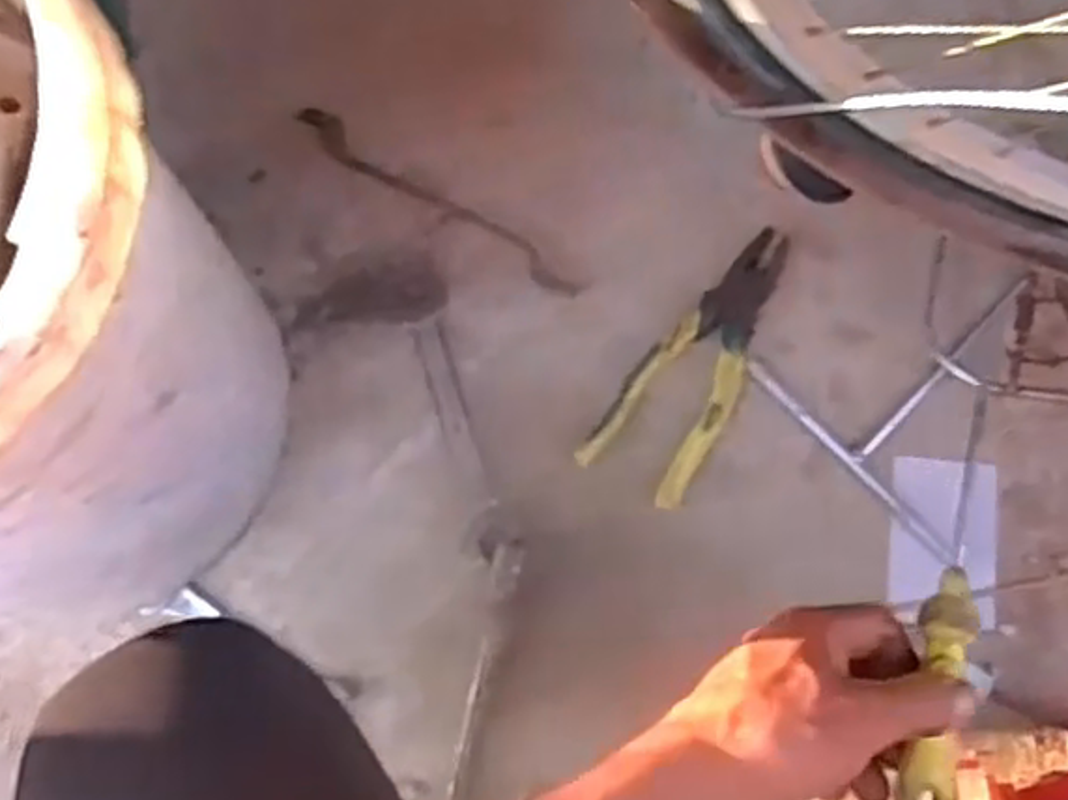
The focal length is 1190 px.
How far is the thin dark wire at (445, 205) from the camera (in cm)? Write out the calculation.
Opposite edges: (294, 112), (578, 293)
Physical span parallel to the image plane ≈ 22.5 cm
Span in pixels = sqrt((578 - 294)^2 + (293 - 112)^2) = 337 px
Depth = focal length * physical span / span in pixels = 1190 * 22.5 / 337 = 79.5 cm
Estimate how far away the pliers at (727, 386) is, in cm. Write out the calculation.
Opposite edges: (785, 235), (580, 465)
Physical span parallel to the image plane ≈ 19.7 cm
Span in pixels = sqrt((785 - 580)^2 + (465 - 235)^2) = 308 px
Depth = focal length * physical span / span in pixels = 1190 * 19.7 / 308 = 76.1 cm
